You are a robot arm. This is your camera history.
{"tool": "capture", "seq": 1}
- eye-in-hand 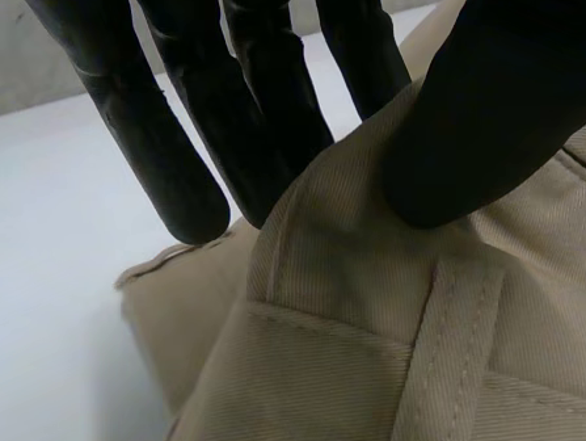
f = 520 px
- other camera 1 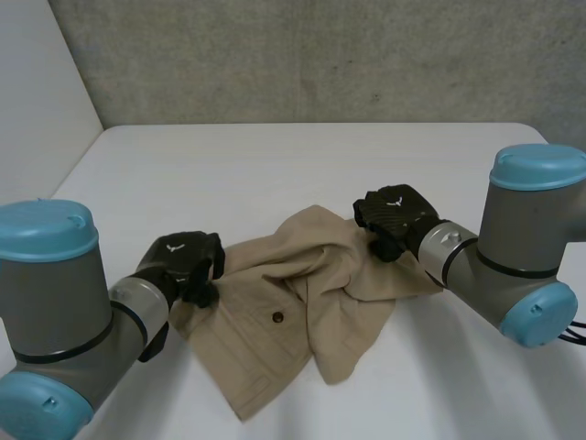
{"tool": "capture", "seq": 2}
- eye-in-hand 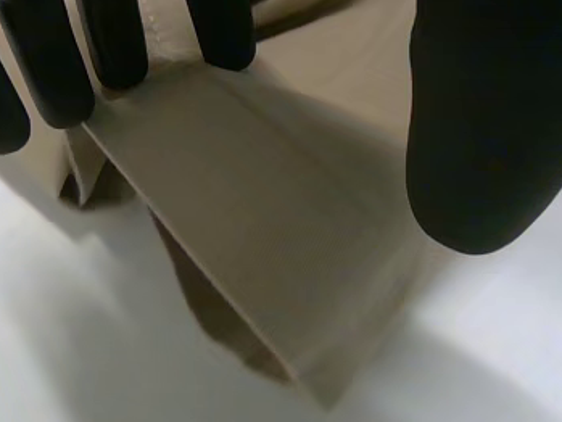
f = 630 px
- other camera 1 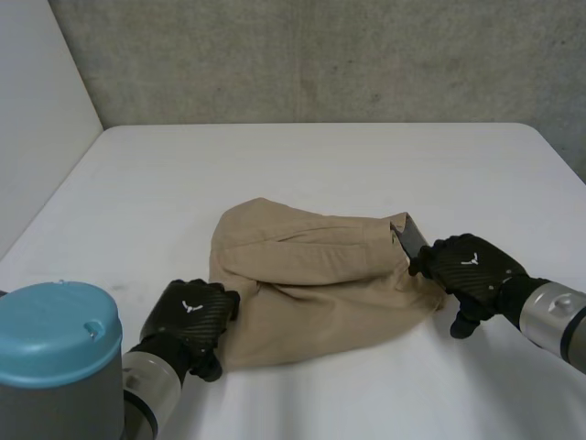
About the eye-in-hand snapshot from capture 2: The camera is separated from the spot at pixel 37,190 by 25.5 cm.
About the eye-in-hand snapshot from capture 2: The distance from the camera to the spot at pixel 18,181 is 26.4 cm.
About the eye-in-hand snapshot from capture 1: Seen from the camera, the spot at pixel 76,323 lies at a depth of 24.1 cm.
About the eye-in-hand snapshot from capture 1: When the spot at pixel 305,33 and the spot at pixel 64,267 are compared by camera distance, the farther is the spot at pixel 305,33.
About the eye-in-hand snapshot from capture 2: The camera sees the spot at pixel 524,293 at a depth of 18.3 cm.
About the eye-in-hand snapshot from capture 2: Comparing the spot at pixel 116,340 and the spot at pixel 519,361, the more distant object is the spot at pixel 116,340.
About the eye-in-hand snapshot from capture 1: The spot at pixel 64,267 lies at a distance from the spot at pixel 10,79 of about 45.3 cm.
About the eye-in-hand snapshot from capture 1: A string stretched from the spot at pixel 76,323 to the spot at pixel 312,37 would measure 60.0 cm.
